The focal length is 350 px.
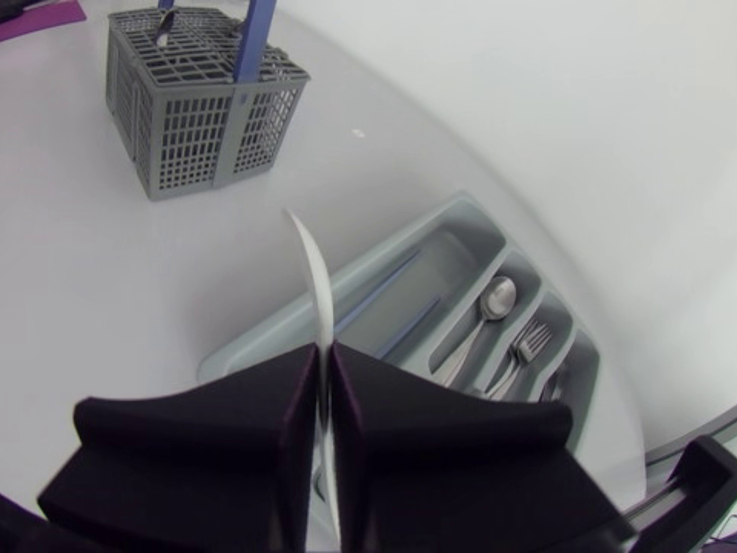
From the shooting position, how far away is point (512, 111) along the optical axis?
58.5 centimetres

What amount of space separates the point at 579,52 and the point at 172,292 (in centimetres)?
70.6

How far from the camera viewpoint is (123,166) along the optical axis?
269mm

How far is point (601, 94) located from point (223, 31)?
0.603 meters

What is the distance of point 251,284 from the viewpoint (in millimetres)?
273

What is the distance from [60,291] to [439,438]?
0.903 ft

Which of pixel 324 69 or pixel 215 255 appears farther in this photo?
pixel 324 69

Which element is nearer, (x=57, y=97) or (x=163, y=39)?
(x=163, y=39)

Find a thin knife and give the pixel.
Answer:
[323, 289]

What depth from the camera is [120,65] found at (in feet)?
0.746

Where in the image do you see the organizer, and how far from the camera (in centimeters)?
(254, 346), 20.8 centimeters

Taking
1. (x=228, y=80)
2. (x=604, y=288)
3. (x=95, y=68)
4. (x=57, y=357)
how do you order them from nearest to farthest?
(x=57, y=357), (x=228, y=80), (x=95, y=68), (x=604, y=288)

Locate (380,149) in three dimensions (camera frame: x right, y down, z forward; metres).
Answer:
(0.020, -0.187, 0.495)

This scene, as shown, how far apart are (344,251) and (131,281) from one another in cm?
20.0

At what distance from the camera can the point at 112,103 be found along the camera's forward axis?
0.280m

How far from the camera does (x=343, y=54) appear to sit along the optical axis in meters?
0.715

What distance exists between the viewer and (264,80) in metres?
0.243

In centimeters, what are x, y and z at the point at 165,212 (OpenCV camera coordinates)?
(-17.9, -5.6, 26.8)

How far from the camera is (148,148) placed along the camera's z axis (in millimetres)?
227
